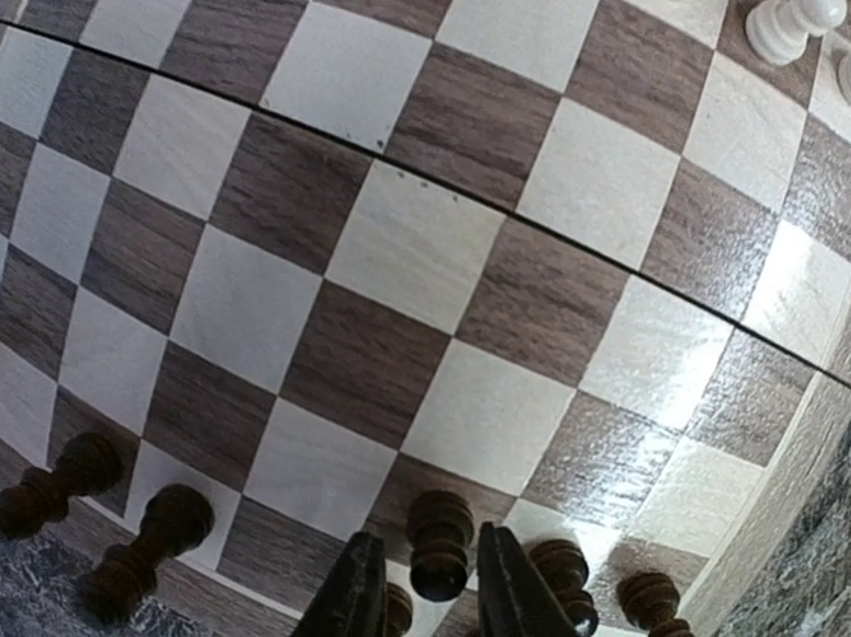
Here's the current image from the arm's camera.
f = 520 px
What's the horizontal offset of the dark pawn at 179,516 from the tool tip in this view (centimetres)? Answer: left 6
